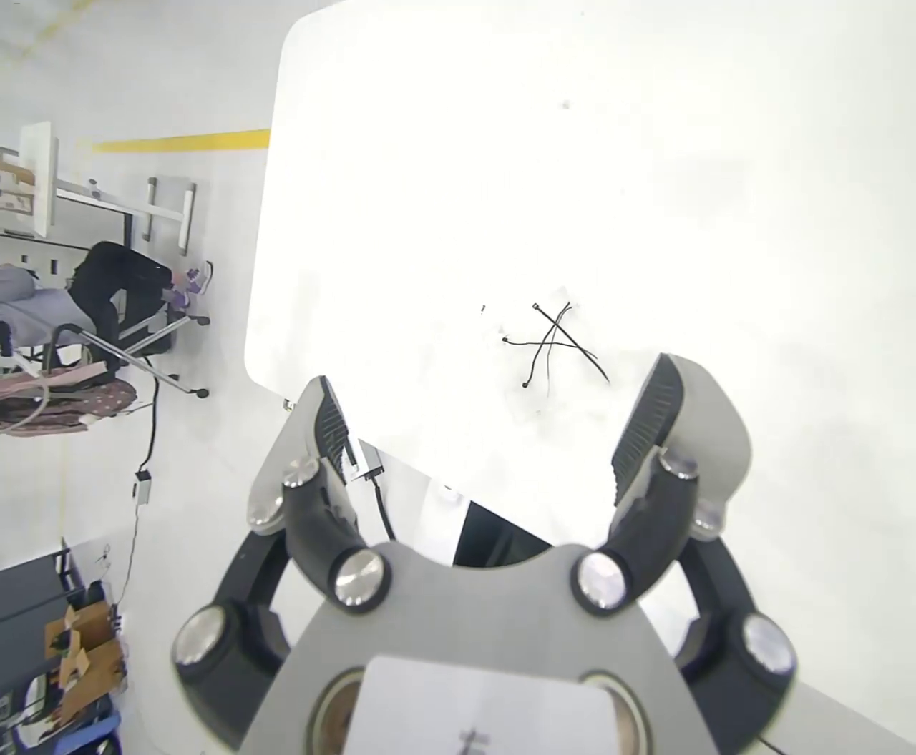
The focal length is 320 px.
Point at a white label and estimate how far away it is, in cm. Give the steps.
Position in the image: (411, 706)
Endpoints: (356, 705), (612, 705)
Apparent size = 612 - 356 = 256 px
Real size ≈ 3.5 cm
Depth = focal length × real size / apparent size = 320 × 3.5 / 256 = 4.4 cm
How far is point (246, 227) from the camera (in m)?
1.827
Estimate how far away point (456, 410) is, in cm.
36.7
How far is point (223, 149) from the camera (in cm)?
190.9
